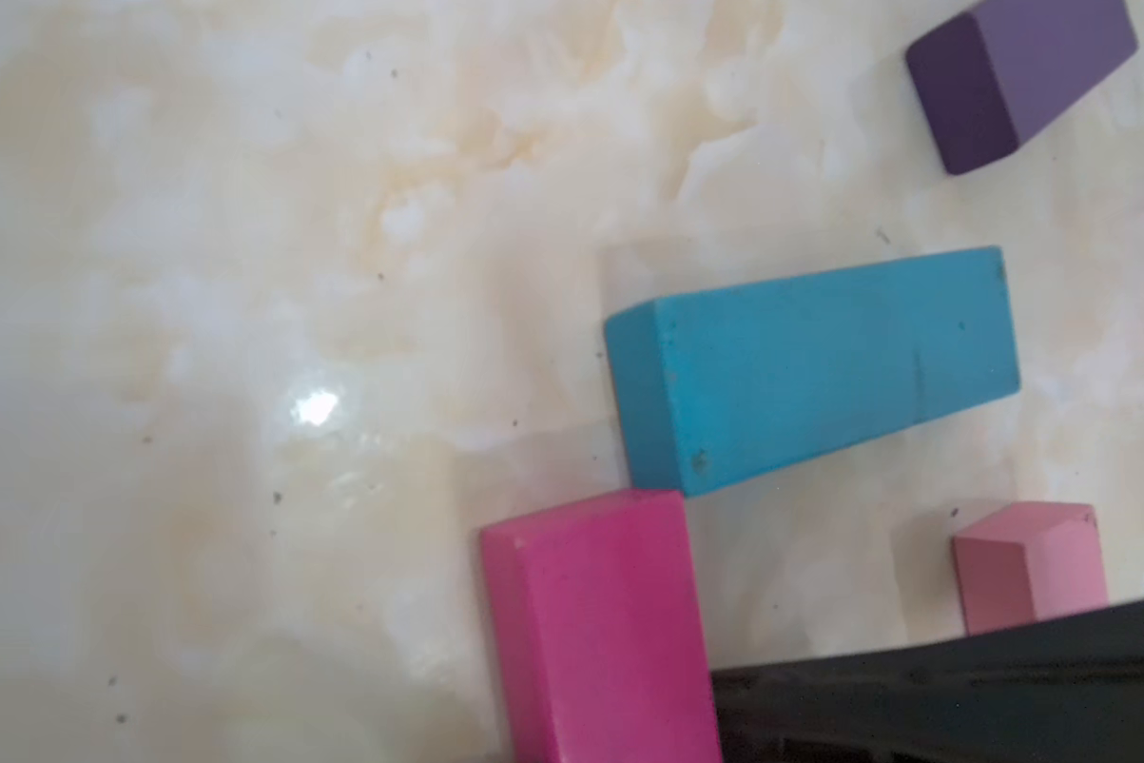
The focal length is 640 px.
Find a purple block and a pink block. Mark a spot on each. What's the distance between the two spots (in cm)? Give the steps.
Purple block: at (1001, 69), depth ≈ 13.2 cm
Pink block: at (1026, 557), depth ≈ 13.0 cm
Offset across the image ≈ 9.4 cm
Depth offset = 13.2 - 13.0 = 0.2 cm
Distance = √(offset across the image² + depth offset²) = √(9.4² + 0.2²) = 9.4 cm
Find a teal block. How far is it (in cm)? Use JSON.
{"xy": [760, 375], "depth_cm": 10.3}
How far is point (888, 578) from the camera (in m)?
0.136
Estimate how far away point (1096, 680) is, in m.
0.078
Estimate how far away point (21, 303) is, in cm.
7.6
